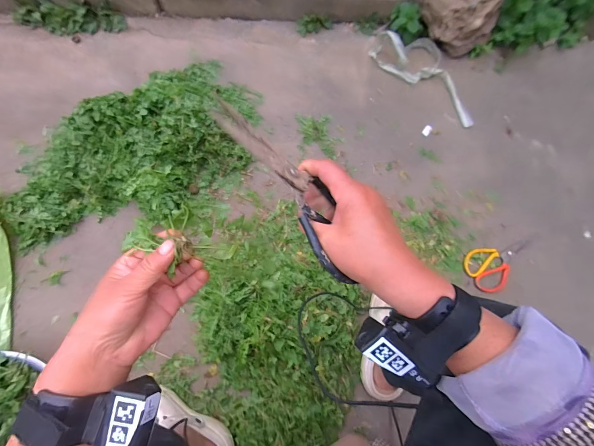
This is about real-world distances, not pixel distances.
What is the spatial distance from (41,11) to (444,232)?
1.406m

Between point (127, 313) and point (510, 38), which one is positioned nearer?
point (127, 313)

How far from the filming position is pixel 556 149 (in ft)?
2.585

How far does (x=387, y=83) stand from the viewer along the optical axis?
2.863 feet

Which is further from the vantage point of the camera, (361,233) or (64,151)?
(64,151)

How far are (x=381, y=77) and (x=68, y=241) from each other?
3.209 feet

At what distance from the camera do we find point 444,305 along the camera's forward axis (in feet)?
0.713

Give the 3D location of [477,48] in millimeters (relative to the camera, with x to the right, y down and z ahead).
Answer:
(536, -518, 863)

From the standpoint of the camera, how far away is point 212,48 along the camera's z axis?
93.4cm

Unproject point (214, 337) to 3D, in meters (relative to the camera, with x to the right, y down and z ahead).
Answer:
(-0.188, 0.261, 0.661)

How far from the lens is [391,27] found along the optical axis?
2.896 ft

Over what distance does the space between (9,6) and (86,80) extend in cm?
36.2

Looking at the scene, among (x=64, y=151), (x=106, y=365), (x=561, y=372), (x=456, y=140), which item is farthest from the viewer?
(x=456, y=140)

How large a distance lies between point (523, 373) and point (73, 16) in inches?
53.85

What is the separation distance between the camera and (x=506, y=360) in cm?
20.3

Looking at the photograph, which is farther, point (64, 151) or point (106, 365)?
point (64, 151)

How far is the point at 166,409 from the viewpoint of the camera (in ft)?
1.993

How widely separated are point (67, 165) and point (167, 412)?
2.067ft

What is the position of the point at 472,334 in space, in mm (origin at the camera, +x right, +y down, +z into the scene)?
(129, 82, 213)

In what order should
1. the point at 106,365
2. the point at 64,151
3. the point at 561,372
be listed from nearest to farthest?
the point at 561,372, the point at 106,365, the point at 64,151

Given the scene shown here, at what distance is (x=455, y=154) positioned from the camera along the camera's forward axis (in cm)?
80.2

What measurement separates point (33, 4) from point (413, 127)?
125.7 centimetres

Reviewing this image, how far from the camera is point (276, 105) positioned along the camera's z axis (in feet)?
2.821
